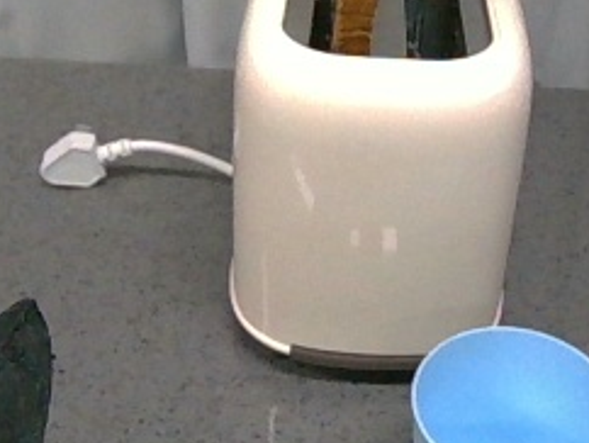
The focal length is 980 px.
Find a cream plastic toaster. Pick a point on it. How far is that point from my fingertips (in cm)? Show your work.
Where the fingertips would meet: at (444, 365), depth ≈ 10.2 cm
Cream plastic toaster: at (380, 147), depth ≈ 39.3 cm
Ahead = object depth - fingertip depth = 39.3 - 10.2 = 29.1 cm
Right of the fingertips ≈ 0.0 cm
Down from the fingertips ≈ -2.7 cm
Straight-line distance = √(ahead² + right² + down²) = √(29.1² + 0.0² + (-2.7)²) = 29.2 cm
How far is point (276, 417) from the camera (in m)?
0.45
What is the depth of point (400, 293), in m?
0.43
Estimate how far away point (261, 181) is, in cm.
41.3
